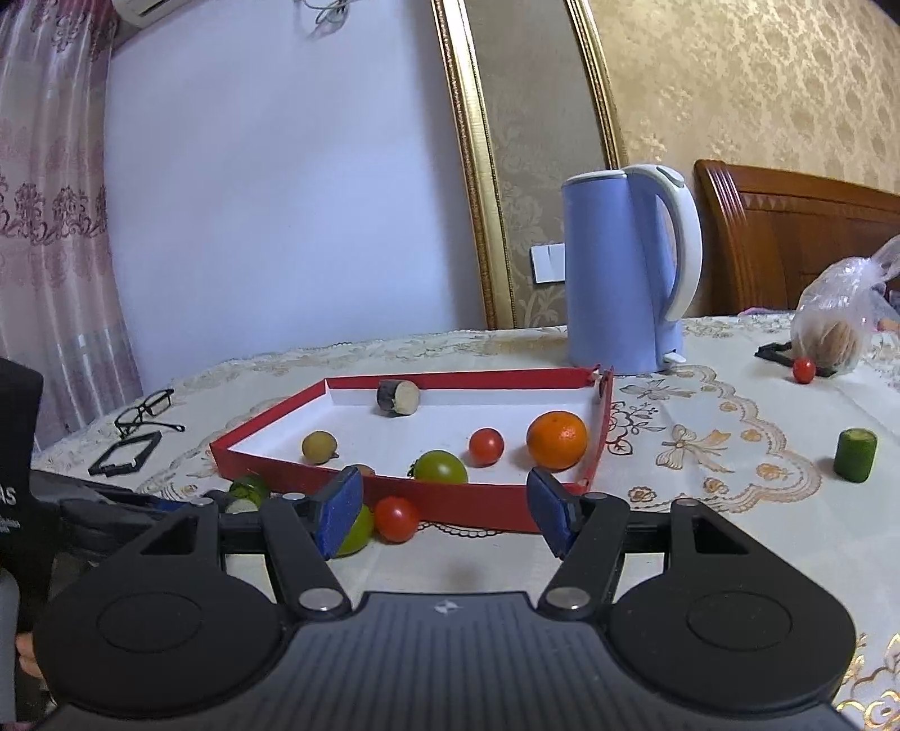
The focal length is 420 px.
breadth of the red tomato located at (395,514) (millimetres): 26
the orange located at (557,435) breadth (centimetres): 4.2
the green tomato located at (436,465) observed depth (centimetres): 26.0
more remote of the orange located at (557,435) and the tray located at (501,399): tray
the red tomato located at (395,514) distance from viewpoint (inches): 9.0
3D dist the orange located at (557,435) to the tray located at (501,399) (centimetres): 13.7
